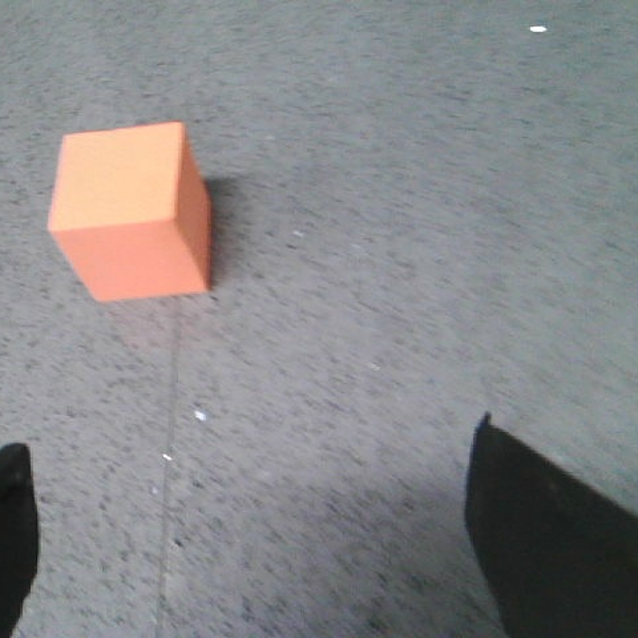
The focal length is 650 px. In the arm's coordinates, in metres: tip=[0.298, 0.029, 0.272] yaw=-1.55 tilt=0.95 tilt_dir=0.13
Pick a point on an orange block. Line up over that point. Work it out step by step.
Orange block: at (129, 218)
Spot straight below the gripper: (319, 620)
Gap right in the image ≈ -0.067 m
Gap up in the image ≈ 0.154 m
Image right, in the arm's axes = (cos(yaw), sin(yaw)) = (cos(-1.55), sin(-1.55)) = (0.021, -1.000)
Image up, in the arm's axes = (-sin(yaw), cos(yaw)) = (1.000, 0.021)
Move = gap right × image right + gap up × image up = -0.067 × (0.021, -1.000) + 0.154 × (1.000, 0.021) = (0.153, 0.070) m
New position = tip + move = (0.298, 0.029) + (0.153, 0.070) = (0.451, 0.099) m
Distance to move = √(0.153² + 0.070²) = 0.168 m
Lined up already (within 0.02 m)? 0.168 ≥ 0.02, so no
